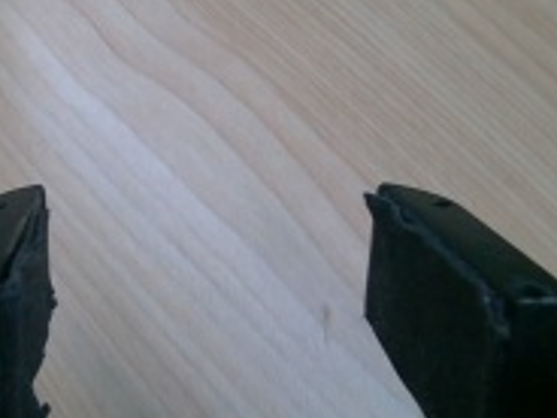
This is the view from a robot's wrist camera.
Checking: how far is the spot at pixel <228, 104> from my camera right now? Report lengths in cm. 19.7 centimeters
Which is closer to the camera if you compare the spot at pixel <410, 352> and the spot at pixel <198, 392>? the spot at pixel <410, 352>
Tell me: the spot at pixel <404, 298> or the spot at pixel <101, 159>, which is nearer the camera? the spot at pixel <404, 298>
